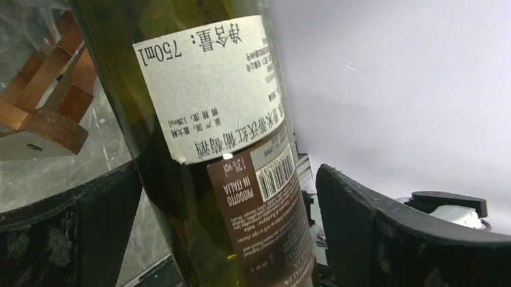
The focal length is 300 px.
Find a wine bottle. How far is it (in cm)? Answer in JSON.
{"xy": [168, 16], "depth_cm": 9.5}
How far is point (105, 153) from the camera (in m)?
0.45
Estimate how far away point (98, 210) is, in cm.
10.2
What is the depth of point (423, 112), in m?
0.75
